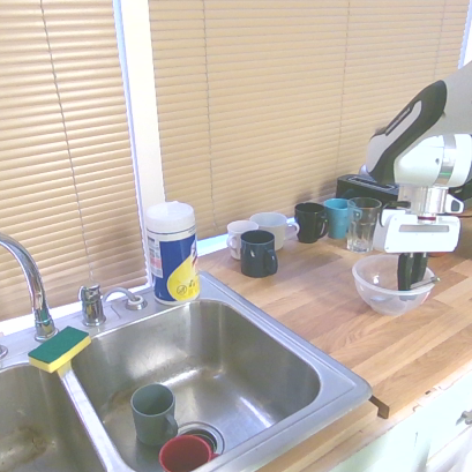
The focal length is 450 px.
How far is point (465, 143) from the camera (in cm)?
74.0
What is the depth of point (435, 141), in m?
0.749
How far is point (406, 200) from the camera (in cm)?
86.3
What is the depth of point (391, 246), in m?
0.847
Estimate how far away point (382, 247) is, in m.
0.847
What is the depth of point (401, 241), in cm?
85.4
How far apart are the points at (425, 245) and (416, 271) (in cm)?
6.0
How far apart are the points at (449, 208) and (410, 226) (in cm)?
8.2
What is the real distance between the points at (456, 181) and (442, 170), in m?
0.037
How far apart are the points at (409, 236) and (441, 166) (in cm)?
16.0
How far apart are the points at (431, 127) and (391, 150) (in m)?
0.094
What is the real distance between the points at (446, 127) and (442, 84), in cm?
5.6
